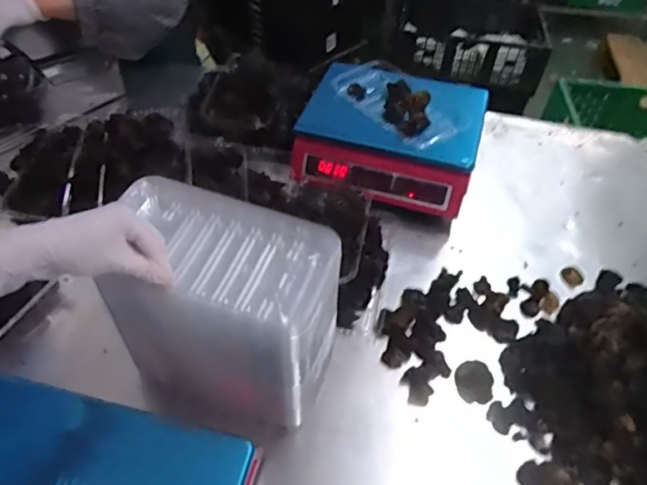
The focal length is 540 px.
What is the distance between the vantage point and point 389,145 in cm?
87.1

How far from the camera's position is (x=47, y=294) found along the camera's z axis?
779 millimetres

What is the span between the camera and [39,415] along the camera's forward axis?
55.2 centimetres

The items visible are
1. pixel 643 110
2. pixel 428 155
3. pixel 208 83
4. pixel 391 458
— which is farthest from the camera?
pixel 643 110

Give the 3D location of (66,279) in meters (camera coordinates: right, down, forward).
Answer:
(-0.379, 0.055, 0.794)

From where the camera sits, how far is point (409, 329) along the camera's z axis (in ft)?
2.443

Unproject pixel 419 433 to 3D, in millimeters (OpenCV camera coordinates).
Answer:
(120, 239, 670)

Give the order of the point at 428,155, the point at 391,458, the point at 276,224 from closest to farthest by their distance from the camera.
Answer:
the point at 276,224 < the point at 391,458 < the point at 428,155

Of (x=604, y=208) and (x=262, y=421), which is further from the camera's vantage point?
(x=604, y=208)

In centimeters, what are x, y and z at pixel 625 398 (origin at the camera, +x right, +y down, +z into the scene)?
(35.6, 18.4, 63.3)

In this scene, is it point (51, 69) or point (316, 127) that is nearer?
point (316, 127)

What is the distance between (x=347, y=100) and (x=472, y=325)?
0.440 meters

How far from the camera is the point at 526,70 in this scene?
2.148 metres

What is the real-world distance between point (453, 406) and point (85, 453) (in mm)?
432

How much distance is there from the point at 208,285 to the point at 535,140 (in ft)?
2.608

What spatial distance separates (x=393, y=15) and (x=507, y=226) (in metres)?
1.776

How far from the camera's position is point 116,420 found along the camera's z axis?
0.558m

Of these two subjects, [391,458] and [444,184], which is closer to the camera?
[391,458]

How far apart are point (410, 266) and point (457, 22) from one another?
78.10 inches

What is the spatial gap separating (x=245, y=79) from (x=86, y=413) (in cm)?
67.4

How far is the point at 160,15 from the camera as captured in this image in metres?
0.928

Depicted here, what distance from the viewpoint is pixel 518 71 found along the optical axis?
215.5cm

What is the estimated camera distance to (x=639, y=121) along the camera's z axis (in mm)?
1498
